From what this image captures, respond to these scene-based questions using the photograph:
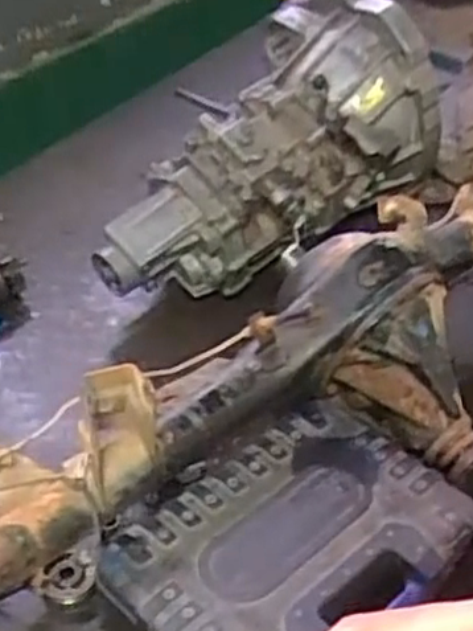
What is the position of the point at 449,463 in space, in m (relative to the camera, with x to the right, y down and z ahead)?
(0.253, 0.175, 1.038)

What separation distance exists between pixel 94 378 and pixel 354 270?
0.345 metres

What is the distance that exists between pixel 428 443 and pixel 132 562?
384 mm

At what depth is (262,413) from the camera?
1053 millimetres

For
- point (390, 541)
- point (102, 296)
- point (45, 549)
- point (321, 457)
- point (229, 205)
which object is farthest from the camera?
point (102, 296)

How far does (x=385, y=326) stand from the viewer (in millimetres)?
1053

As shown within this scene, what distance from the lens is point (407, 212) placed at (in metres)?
1.115

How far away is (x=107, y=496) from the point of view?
908 millimetres

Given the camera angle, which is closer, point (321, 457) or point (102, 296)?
point (321, 457)

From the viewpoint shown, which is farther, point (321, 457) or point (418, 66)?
point (418, 66)

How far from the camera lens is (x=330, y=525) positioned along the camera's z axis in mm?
956

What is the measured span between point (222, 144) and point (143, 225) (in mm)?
155

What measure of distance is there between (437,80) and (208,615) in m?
0.888

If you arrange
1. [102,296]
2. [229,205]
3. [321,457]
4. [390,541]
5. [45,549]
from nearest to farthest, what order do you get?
[45,549]
[390,541]
[321,457]
[229,205]
[102,296]

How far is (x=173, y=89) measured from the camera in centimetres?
189.5

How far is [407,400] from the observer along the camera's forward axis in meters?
1.073

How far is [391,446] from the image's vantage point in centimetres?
106.1

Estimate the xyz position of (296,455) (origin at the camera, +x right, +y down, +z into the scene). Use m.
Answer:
(0.071, 0.165, 1.036)

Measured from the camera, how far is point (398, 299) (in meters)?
1.056

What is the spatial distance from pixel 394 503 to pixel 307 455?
118 millimetres

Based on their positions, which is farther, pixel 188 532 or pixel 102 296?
pixel 102 296

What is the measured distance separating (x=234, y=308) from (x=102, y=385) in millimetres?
499

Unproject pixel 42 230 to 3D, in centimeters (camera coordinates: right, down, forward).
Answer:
(-33.2, -13.9, 157.9)
